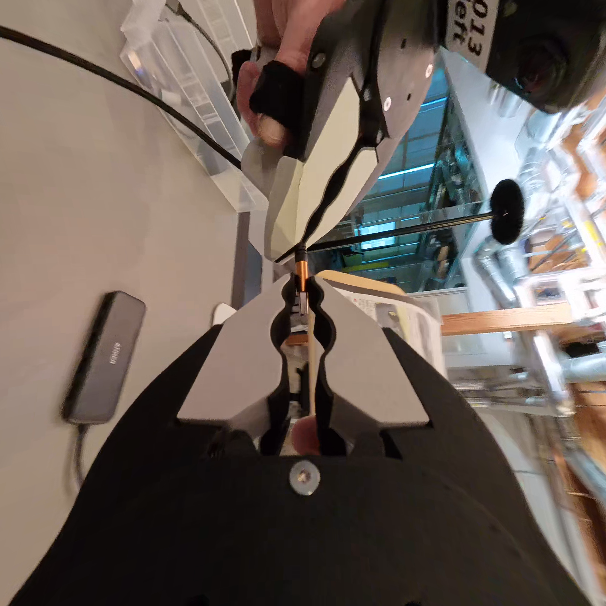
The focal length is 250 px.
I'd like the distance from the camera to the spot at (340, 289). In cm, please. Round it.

Approx. 44 centimeters.

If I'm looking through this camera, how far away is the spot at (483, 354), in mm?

Approx. 3453 millimeters.

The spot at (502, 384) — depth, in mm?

Approx. 3185 millimeters.

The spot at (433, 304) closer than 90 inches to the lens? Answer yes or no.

Yes.

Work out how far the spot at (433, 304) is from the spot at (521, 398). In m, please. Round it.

Approx. 2.33 meters.

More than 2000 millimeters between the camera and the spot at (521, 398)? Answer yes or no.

Yes.

